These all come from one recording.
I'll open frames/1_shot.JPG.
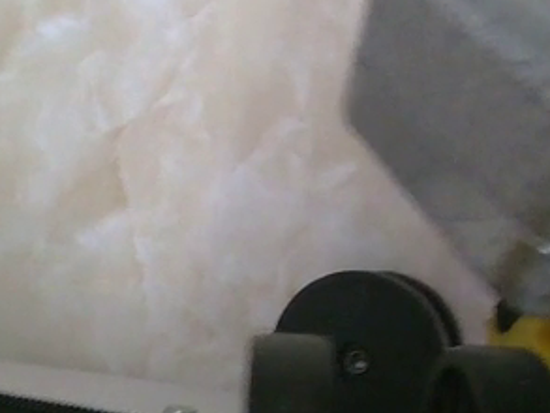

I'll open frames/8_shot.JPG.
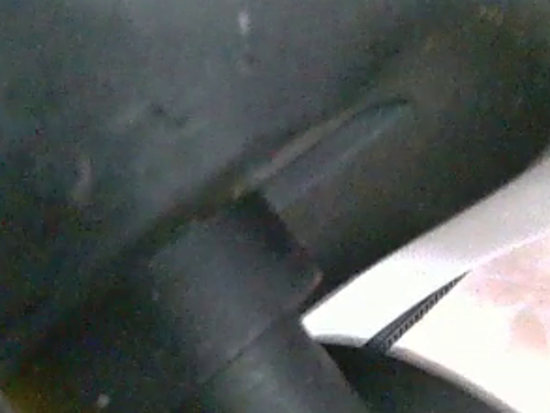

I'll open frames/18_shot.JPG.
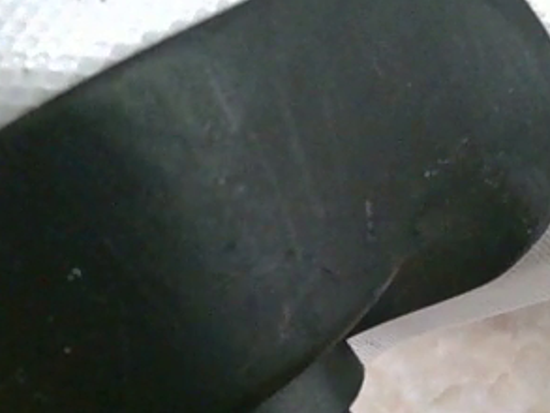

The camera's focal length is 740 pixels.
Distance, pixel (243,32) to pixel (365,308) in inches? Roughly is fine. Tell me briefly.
Roughly 1 inch in a straight line.

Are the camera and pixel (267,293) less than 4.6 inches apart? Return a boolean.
true

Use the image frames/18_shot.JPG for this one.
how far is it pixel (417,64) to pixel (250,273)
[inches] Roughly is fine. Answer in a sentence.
I'd say 1 inch.

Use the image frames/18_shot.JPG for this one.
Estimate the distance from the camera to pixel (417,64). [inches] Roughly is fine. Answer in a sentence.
The camera is 3 inches from pixel (417,64).

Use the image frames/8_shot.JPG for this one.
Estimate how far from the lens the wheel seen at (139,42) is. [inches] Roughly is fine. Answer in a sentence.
It's 2 inches away.

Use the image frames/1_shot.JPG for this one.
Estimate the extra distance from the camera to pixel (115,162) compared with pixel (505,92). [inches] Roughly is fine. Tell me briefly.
Close to 9 inches.

